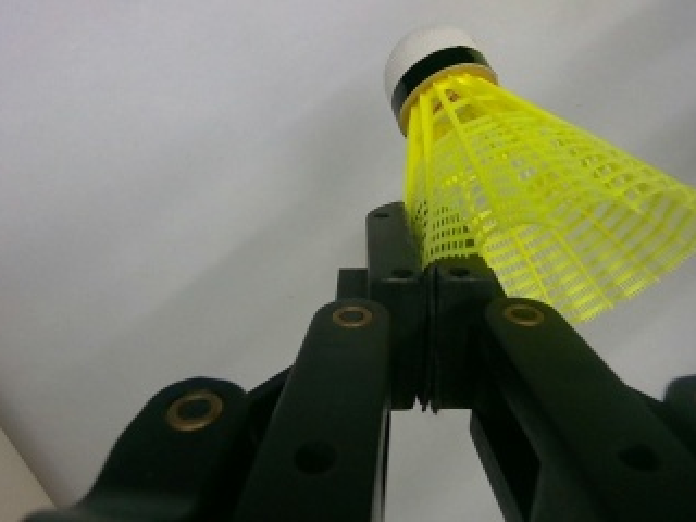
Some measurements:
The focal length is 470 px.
Prompt: Tell me how far it is between the spot at pixel <366, 120> and the yellow plastic shuttlecock seen at <525, 196>. Report lengths in cm.
Response: 11.0 cm

Prompt: Judging from the image, how far is the spot at pixel <25, 316> from the spot at pixel <270, 253> in cm?
Response: 8.8 cm

Prompt: please estimate depth for the yellow plastic shuttlecock seen at <525, 196>
Report lengths in cm.
Response: 8.6 cm

Prompt: From the spot at pixel <529, 46>, how far is the spot at pixel <27, 255> in cm?
Response: 20.9 cm

Prompt: what depth is the spot at pixel <464, 338> at
Report lengths in cm.
Response: 8.2 cm

